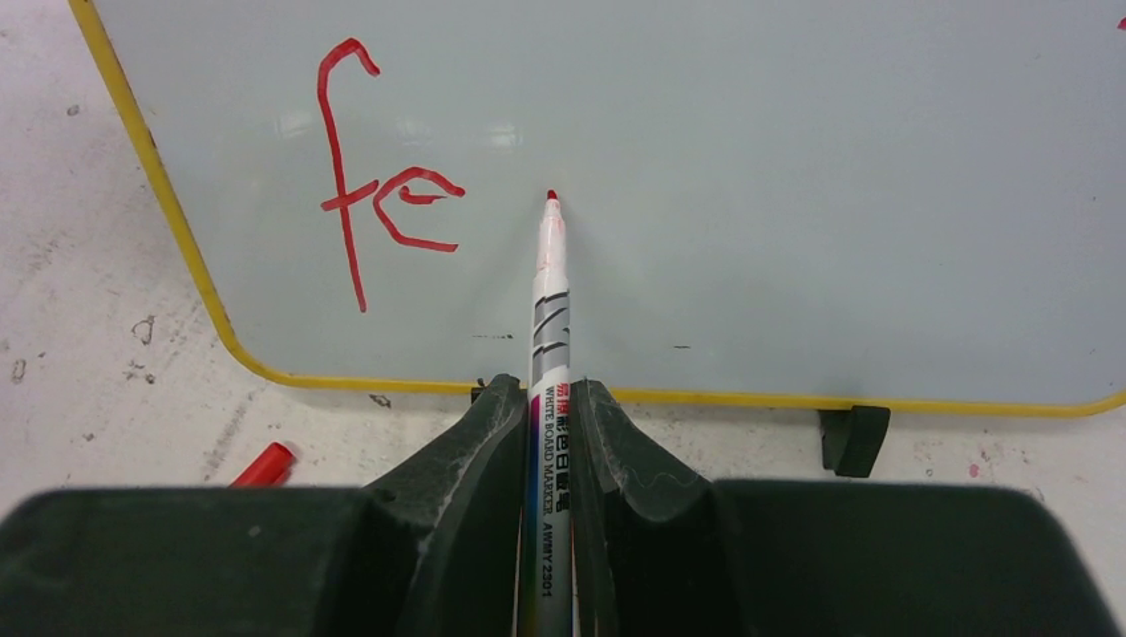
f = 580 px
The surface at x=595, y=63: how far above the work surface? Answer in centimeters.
12.3
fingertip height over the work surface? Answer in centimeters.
10.1
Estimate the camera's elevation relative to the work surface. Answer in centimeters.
24.8
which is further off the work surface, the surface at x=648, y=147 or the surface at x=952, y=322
surface at x=648, y=147
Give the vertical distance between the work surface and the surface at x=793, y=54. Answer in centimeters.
12.5
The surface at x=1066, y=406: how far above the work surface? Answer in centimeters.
2.3
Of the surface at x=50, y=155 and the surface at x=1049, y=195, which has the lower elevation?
surface at x=50, y=155
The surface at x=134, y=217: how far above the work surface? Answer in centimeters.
0.0
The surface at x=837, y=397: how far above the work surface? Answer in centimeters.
2.5
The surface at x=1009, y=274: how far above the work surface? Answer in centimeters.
7.1
